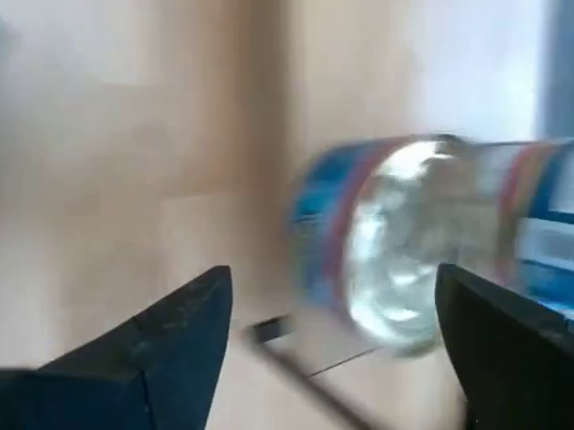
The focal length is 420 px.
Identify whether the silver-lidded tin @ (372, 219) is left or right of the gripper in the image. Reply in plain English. It's right for the silver-lidded tin @ (372, 219).
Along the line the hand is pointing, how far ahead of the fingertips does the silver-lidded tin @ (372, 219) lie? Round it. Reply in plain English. The silver-lidded tin @ (372, 219): 2 in.
